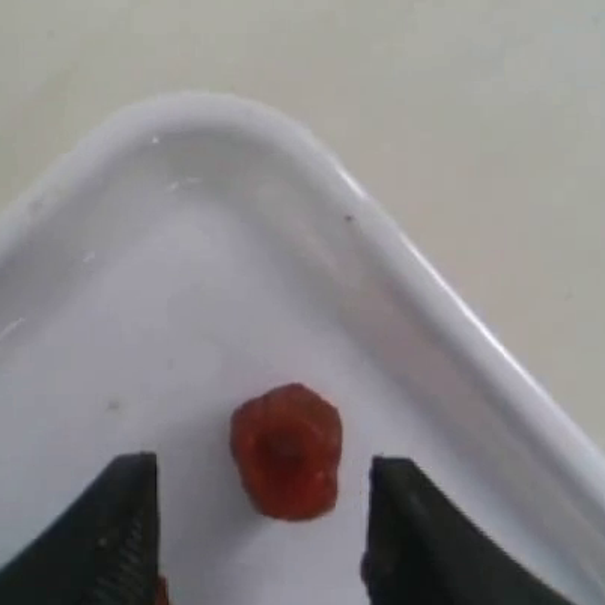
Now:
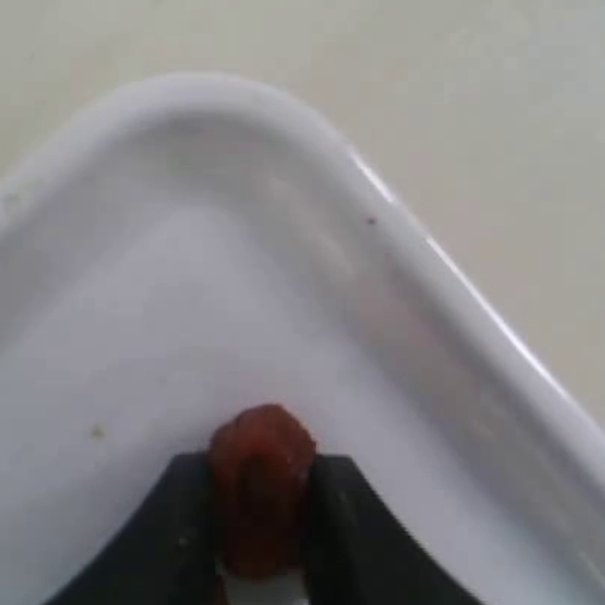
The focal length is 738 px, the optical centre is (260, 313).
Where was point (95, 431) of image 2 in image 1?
[112, 403]
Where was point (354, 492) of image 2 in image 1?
on the gripper
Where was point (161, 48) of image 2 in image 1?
[163, 73]
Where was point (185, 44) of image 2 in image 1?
[184, 69]
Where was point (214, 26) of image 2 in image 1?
[208, 53]
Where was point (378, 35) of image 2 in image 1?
[350, 58]
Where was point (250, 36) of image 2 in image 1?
[240, 61]
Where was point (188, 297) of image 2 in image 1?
[190, 287]
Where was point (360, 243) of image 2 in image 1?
[337, 238]
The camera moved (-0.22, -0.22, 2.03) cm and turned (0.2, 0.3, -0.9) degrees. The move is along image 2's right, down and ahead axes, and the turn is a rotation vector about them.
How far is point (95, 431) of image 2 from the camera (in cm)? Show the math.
Match in image 1: (112, 403)
Lens distortion: small
Corrected for the turn = (112, 403) rotated by (-0.2, -0.3, 0.9) degrees = (106, 403)
Shift in y = 403 - 431 = -28 px
Pixels from centre = 403 - 313 = 90 px
Depth = (focal length * move down - pixels from centre * move ahead) / shift = (738 * (-0.22) - 90 * 2.03) / (-28) = (-162.36 - 182.7) / (-28) = -345.06 / (-28) = 12.3 cm
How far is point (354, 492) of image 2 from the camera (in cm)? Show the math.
Match in image 1: it moves with the camera, so can't triangulate
Depth ~ 10.1 cm
